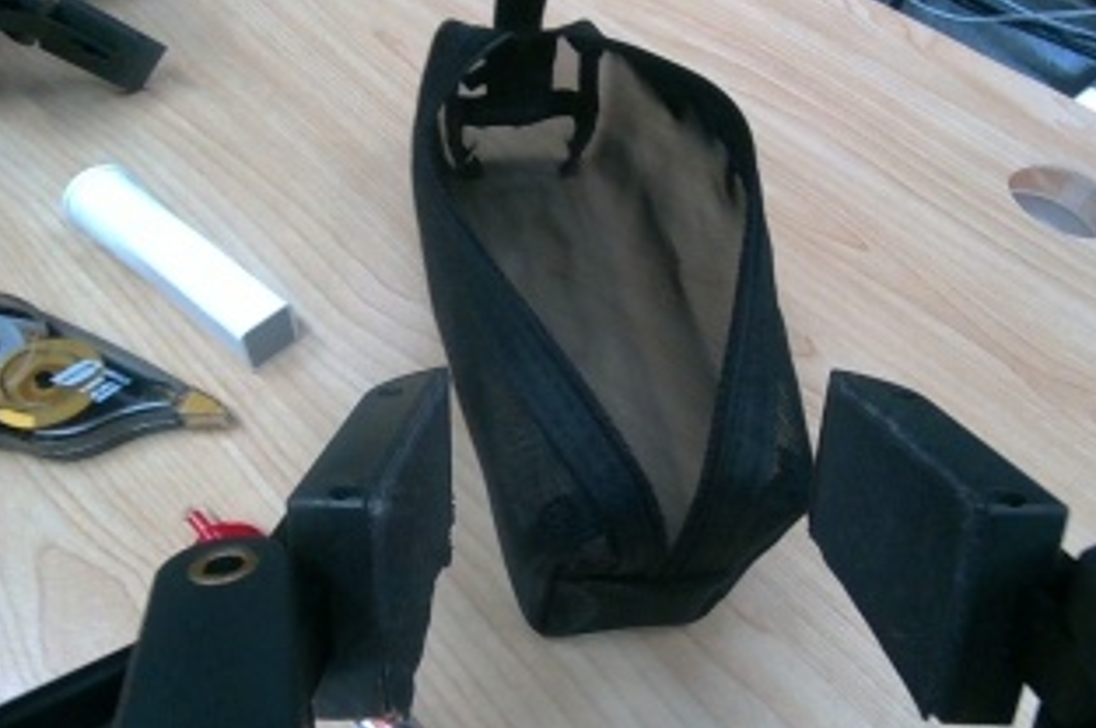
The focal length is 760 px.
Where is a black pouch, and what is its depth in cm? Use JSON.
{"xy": [583, 169], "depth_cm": 31.0}
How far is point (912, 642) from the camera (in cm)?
8.0
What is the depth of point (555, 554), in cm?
15.9
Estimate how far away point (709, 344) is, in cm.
26.4
